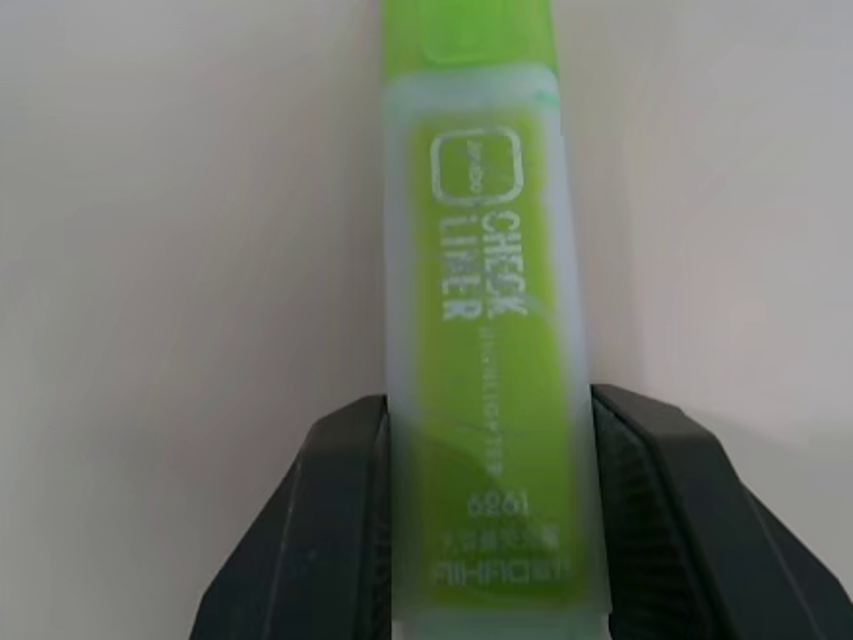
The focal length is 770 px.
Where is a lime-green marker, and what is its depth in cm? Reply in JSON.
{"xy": [499, 565], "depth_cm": 7.9}
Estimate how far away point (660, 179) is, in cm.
11.5
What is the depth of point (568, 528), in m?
0.080
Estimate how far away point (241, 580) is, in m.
0.064
